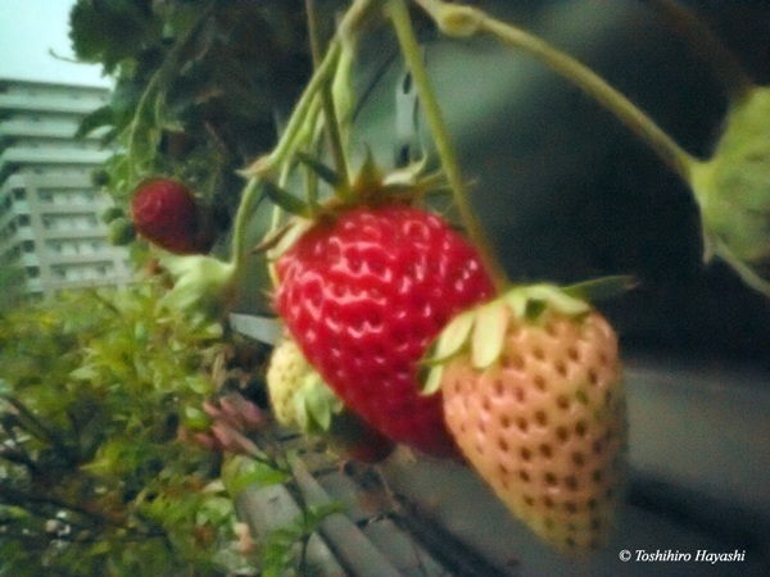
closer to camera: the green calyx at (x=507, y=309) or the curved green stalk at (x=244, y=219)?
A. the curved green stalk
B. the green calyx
B.
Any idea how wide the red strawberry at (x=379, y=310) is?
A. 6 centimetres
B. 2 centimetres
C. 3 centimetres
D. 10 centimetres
C.
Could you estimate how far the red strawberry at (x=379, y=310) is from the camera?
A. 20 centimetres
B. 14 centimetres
B.
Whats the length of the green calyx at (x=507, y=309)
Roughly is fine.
3 centimetres
